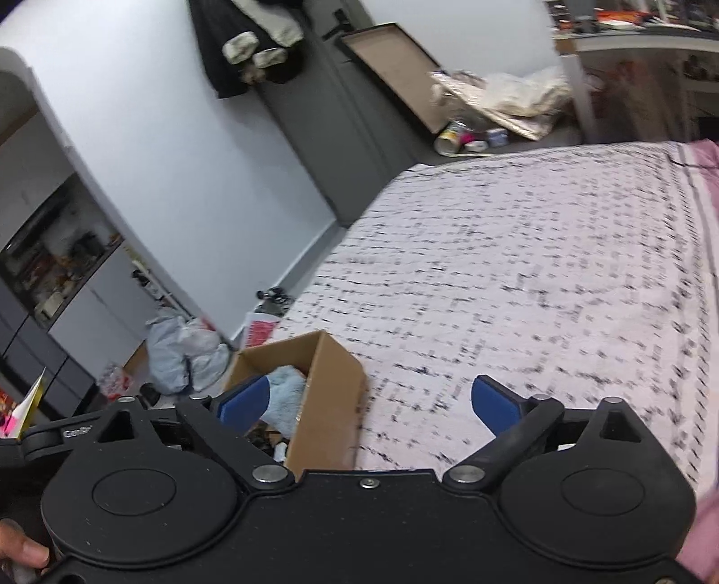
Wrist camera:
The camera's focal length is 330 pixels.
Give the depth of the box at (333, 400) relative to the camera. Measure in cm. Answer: Depth: 32.2 cm.
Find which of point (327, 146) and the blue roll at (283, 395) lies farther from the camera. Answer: Point (327, 146) sits farther back.
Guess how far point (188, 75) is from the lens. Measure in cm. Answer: I'd estimate 111.5 cm.
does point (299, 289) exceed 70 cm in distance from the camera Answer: yes
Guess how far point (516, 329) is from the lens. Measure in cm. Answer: It's 33.4 cm away.
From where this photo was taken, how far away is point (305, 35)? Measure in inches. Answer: Its depth is about 41.4 in.
